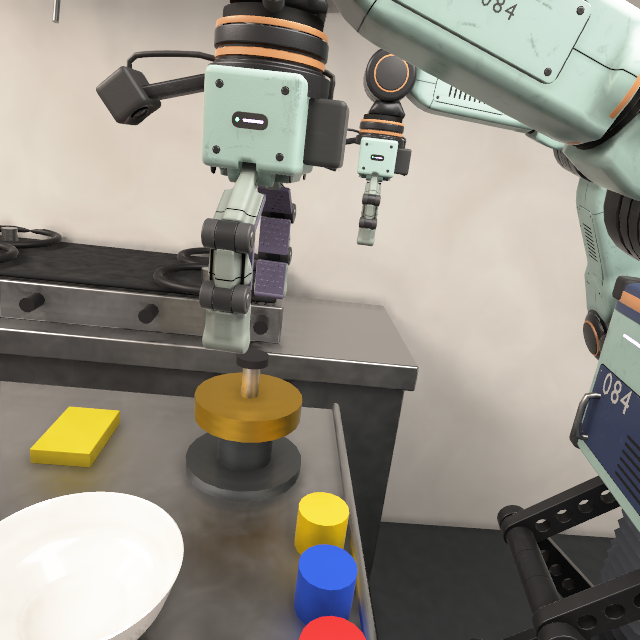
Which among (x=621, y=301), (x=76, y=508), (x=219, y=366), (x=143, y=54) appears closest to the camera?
(x=143, y=54)

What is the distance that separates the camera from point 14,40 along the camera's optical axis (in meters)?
1.470

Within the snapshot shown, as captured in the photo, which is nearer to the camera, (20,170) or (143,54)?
(143,54)

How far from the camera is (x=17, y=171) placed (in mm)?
1580

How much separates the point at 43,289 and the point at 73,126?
62.4 cm

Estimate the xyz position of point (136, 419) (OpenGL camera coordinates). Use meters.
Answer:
(-0.341, -0.185, -0.939)

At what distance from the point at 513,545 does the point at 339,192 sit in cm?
116.5

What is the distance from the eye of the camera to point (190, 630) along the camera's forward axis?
54.5cm

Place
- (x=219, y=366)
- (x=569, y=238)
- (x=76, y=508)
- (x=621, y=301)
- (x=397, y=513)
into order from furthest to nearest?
(x=397, y=513), (x=569, y=238), (x=219, y=366), (x=621, y=301), (x=76, y=508)

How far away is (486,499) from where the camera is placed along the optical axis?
203.1 cm

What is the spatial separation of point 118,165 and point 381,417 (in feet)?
3.668

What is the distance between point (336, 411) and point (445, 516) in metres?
1.274

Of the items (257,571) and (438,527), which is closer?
(257,571)

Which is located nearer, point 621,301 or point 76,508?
point 76,508

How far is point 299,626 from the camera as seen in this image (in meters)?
0.565

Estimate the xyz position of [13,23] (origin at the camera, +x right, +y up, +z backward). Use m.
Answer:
(-0.884, 0.855, -1.457)

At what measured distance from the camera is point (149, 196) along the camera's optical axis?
1.619m

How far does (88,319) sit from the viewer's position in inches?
48.84

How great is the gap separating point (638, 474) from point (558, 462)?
1511mm

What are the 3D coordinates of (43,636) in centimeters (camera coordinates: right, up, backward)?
(-28.0, -32.1, -51.2)

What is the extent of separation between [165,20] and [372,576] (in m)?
1.901

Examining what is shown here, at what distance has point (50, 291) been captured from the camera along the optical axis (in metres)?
1.215

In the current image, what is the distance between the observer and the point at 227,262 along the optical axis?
0.821 ft
